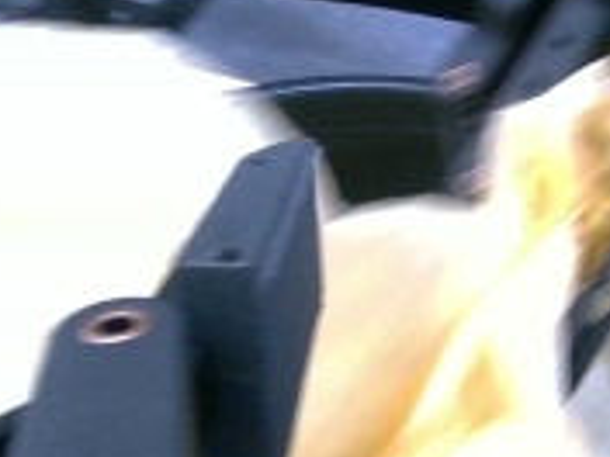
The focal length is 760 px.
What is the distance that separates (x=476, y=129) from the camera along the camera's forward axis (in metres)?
0.164

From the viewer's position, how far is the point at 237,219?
0.092m

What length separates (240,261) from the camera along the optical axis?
82 mm

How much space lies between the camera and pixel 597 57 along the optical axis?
15.0cm

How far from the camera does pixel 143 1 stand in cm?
188.8

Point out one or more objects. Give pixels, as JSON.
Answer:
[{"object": "liner", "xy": [459, 396]}]

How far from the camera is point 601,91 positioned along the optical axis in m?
0.141

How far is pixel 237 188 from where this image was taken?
10.1 centimetres

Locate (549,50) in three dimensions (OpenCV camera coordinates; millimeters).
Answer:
(52, -38, 154)

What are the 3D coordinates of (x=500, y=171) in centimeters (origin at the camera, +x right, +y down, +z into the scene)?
(3.8, -1.1, 14.2)

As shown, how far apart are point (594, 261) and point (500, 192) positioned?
0.022 metres

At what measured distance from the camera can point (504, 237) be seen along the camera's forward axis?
5.41 inches

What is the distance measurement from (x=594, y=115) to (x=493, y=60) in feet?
0.089
